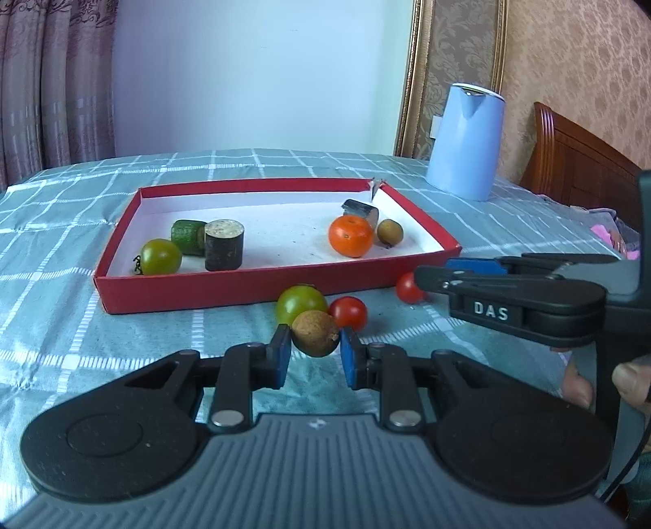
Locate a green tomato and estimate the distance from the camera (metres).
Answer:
(161,256), 0.213 metres

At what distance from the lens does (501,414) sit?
0.177 feet

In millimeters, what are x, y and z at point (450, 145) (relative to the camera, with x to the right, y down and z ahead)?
(268, -227, 538)

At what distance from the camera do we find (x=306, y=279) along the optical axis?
0.722 feet

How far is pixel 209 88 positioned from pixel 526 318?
1.252 m

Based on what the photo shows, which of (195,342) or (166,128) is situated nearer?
(195,342)

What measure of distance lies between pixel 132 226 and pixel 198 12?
1120 millimetres

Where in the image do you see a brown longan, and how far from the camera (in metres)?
[315,334], 0.137 metres

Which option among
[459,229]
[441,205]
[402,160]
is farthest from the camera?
[402,160]

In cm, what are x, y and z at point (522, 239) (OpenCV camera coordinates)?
(33.0, -3.0, 40.7)

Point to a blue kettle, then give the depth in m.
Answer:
[466,143], 0.511 m

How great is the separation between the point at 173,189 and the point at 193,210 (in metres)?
0.037

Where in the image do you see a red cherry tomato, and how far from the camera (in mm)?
[349, 312], 195 mm

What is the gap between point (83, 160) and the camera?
0.925 metres

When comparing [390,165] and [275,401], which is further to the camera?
[390,165]

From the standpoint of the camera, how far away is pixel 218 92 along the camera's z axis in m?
1.026

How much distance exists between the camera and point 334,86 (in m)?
1.031

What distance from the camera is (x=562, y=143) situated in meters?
0.952

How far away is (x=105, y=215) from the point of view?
1.036 ft

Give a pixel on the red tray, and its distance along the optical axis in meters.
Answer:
[252, 291], 0.212 meters

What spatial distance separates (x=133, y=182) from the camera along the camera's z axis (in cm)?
42.3

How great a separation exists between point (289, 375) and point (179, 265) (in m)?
0.127
